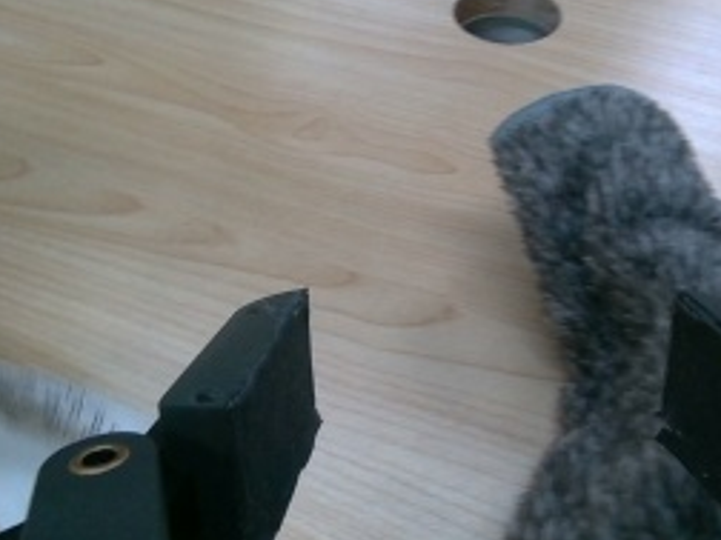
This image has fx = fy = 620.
the spot at (x=482, y=461) camera range: 16cm
the spot at (x=442, y=195) depth value: 22cm
the spot at (x=52, y=78) camera distance: 28cm
farther from viewpoint the spot at (x=270, y=458) vs the spot at (x=602, y=535): The spot at (x=602, y=535)
camera range to the spot at (x=204, y=135): 25cm
distance the spot at (x=482, y=461) to the spot at (x=270, y=458): 10cm
the spot at (x=278, y=227) camera distance: 22cm
